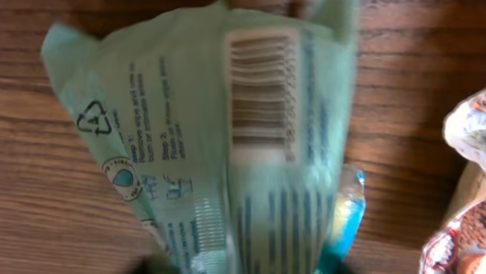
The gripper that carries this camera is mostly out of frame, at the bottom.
what's the side-to-side gap from the fingers to the green packet located at (205, 97) -> left 0.4cm
gripper cam: up or down to line up with the green packet located at (205, 97)? -> up
I want to know how far the green packet located at (205, 97) is from the camera. -> 7.4cm
